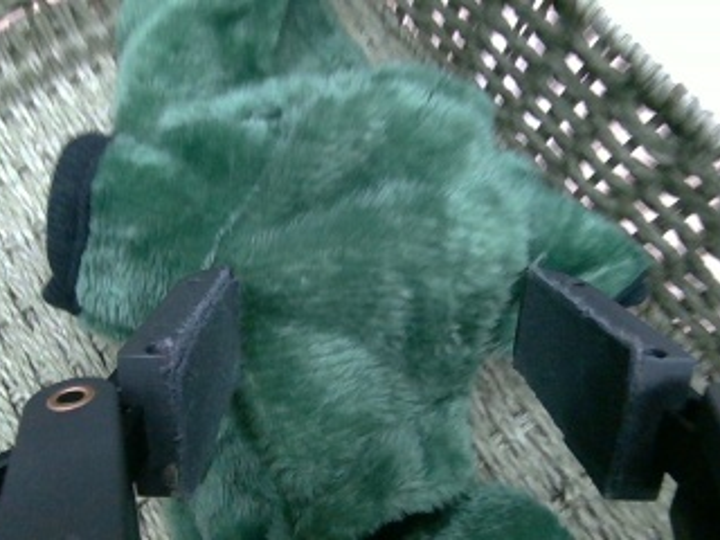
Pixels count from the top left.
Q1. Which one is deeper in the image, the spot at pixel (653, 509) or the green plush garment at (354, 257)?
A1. It's the spot at pixel (653, 509).

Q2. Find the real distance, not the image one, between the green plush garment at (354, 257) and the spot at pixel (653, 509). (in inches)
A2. Looks like 5.3 in.

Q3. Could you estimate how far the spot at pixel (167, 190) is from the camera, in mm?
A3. The depth is 101 mm.

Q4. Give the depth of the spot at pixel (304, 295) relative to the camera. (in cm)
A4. Around 9.3 cm.

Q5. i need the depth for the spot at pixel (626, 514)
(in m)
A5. About 0.153 m from the camera.

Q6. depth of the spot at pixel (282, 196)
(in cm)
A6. Depth: 9.7 cm.

